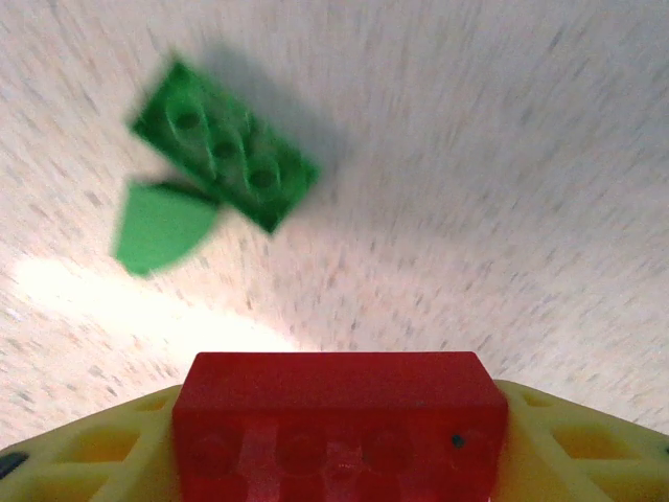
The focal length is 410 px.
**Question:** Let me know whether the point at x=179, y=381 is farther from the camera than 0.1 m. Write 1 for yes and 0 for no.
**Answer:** 1

